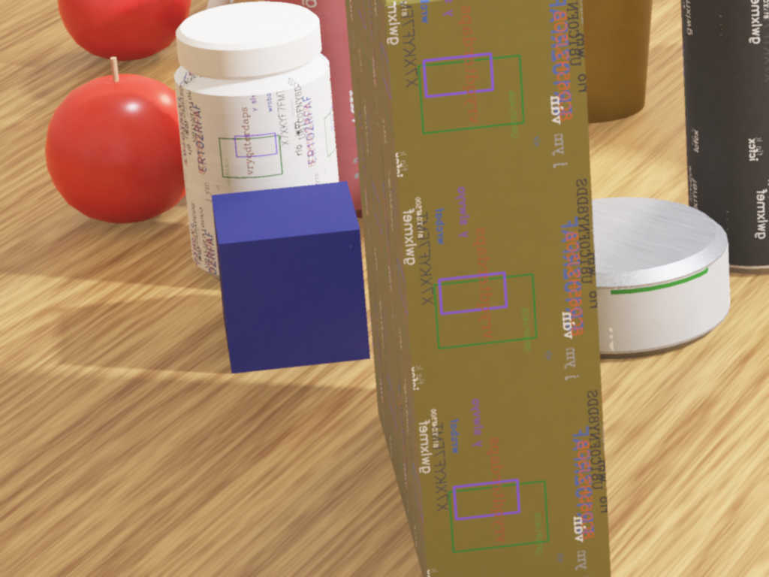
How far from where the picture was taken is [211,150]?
4.087ft

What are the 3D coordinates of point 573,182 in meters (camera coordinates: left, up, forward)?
(-0.058, 0.032, 0.963)

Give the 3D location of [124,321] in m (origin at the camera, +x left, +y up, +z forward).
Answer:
(0.103, -0.013, 1.246)

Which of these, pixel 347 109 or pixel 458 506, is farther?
pixel 347 109

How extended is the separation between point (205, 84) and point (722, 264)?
0.216 meters

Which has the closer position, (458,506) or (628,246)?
(458,506)

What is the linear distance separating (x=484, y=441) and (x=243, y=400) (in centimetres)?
19.4

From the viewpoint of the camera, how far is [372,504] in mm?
1080

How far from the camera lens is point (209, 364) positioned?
1.201 m

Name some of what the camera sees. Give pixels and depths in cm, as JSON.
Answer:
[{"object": "cube", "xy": [291, 276], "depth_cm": 117.9}]

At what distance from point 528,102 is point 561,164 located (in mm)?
23

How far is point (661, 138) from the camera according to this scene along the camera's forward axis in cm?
139.5

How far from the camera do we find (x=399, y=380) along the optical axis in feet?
3.396

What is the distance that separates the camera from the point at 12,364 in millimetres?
1214

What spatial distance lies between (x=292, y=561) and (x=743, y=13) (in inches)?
11.77

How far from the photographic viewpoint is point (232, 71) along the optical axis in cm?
123.1

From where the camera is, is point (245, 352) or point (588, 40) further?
point (588, 40)

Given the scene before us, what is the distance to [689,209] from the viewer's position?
1.217 metres
